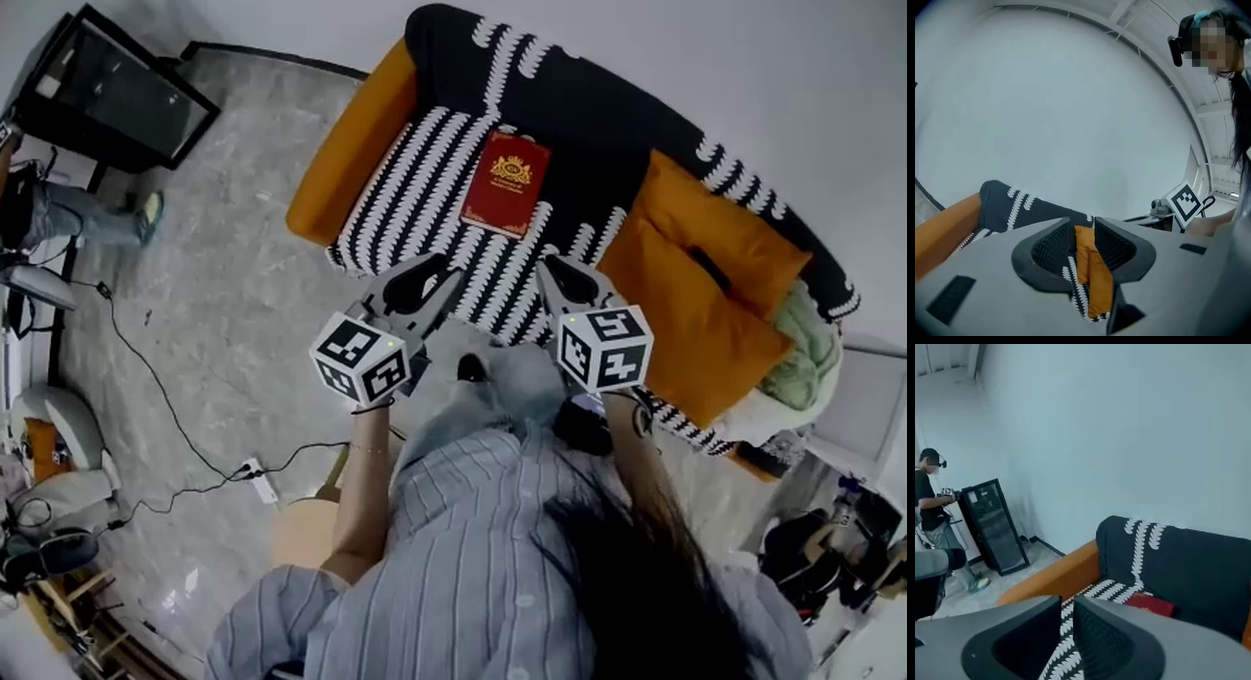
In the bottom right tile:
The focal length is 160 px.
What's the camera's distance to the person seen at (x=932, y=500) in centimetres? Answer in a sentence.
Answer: It's roughly 106.8 centimeters from the lens.
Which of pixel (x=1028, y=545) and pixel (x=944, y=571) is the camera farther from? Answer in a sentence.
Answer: Pixel (x=1028, y=545) is further.
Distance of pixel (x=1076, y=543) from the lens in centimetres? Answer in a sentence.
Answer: The camera is 119.0 centimeters from pixel (x=1076, y=543).
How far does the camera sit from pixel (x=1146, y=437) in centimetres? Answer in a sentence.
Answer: It's roughly 51.9 centimeters from the lens.
